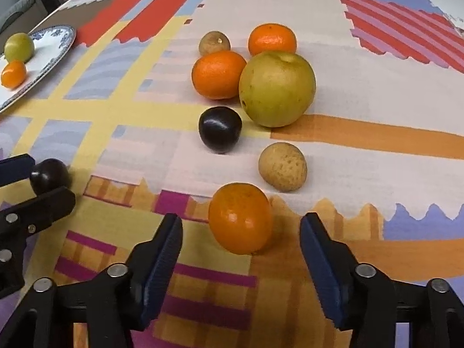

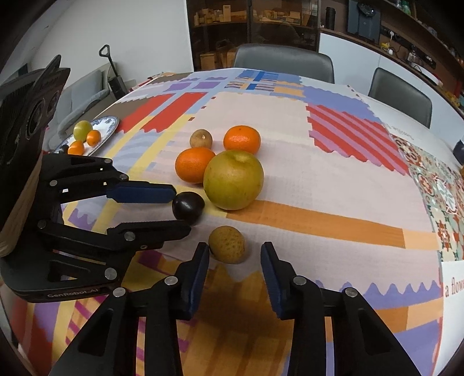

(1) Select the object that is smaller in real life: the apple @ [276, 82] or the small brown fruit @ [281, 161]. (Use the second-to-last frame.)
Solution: The small brown fruit
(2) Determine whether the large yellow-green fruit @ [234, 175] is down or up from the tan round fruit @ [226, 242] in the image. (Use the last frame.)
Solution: Up
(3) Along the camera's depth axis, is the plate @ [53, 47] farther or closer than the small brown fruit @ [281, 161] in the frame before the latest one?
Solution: Farther
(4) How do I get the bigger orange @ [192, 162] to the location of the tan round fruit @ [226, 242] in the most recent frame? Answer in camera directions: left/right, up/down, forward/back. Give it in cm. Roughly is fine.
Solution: Right: 3 cm, down: 6 cm, back: 3 cm
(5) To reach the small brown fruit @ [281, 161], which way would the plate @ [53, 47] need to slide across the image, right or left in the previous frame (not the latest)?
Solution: Right
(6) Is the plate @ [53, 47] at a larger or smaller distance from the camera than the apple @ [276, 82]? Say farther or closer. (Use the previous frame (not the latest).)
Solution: Farther
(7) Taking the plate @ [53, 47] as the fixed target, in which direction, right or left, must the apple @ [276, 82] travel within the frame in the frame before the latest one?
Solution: Left
